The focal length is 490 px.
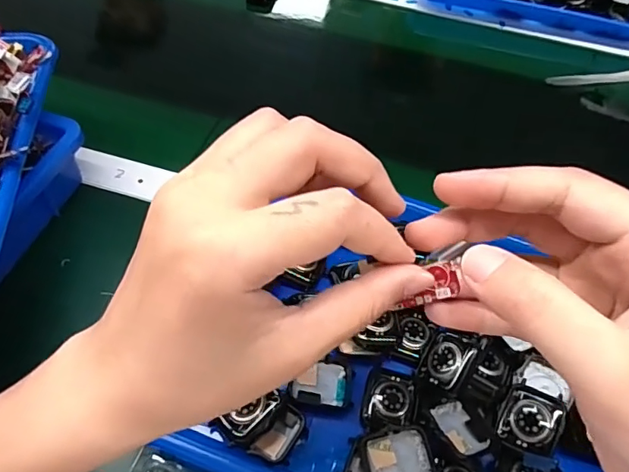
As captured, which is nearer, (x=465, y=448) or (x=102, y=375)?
(x=102, y=375)

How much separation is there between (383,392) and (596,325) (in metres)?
0.21

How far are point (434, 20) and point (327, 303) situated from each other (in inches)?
25.65

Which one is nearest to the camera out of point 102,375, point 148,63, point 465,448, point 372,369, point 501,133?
point 102,375

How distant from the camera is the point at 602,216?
153 mm

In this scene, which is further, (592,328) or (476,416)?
(476,416)

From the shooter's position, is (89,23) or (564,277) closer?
(564,277)

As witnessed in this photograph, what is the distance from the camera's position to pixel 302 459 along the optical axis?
309mm

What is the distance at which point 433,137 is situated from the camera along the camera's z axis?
3.681 feet

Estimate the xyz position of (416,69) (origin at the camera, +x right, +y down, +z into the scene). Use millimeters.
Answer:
(228, -370, 1090)

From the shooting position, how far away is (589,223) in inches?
6.15

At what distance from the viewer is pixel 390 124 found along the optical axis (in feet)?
3.86

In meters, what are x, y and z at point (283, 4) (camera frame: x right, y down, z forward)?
(-0.090, -0.667, 1.415)

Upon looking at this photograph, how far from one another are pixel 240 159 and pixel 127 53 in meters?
1.52

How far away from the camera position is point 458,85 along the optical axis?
105.1 centimetres

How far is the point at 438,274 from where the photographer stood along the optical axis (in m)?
0.18

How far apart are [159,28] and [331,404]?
1.44 m

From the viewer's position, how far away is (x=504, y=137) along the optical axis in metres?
1.07

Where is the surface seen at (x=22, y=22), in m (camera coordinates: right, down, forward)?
(-0.698, -0.510, 1.171)

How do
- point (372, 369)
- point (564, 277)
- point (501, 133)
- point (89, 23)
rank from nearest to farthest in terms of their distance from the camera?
point (564, 277)
point (372, 369)
point (501, 133)
point (89, 23)

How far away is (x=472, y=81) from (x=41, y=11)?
3.427 ft

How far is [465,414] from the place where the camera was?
324mm

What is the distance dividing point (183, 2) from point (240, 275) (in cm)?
154.6
